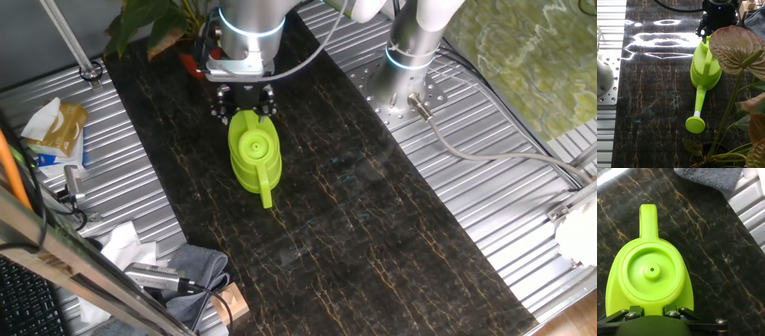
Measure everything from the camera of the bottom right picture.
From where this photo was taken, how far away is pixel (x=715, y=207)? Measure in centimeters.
~44.9 cm
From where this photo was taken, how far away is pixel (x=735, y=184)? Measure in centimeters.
~45.3 cm
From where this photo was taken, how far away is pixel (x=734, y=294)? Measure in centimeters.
~45.6 cm
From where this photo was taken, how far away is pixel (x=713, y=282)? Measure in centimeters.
~45.2 cm
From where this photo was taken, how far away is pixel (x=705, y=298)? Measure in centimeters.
~45.1 cm
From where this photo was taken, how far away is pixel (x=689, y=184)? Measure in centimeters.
~44.4 cm
